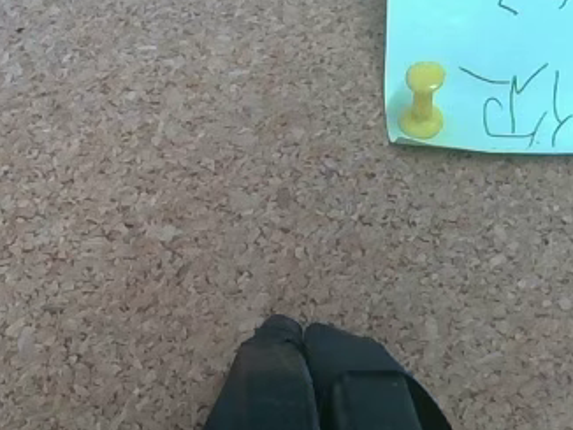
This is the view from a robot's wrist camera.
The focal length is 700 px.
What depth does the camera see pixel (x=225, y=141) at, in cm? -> Pixel (x=225, y=141) sits about 12.8 cm away.
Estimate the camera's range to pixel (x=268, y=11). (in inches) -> Its depth is about 5.9 in.
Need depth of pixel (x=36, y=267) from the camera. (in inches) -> About 4.3 in from the camera.
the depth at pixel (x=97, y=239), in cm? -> I'd estimate 11.4 cm.
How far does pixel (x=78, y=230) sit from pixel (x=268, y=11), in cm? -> Best guess: 6.4 cm.
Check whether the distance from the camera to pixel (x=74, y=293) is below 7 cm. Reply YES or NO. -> NO
